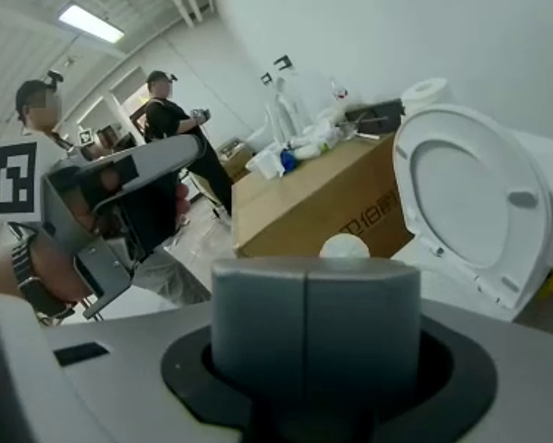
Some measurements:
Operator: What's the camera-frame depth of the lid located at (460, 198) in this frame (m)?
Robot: That's 0.316 m.
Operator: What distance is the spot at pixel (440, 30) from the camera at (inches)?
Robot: 12.6 in from the camera.
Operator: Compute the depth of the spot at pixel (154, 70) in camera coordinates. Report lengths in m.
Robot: Approximately 2.936 m.
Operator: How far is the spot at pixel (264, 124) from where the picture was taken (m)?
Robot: Looks like 3.285 m.
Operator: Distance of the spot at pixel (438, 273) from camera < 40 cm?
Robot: No.
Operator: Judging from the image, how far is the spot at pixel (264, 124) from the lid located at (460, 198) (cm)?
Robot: I get 334.9 cm.
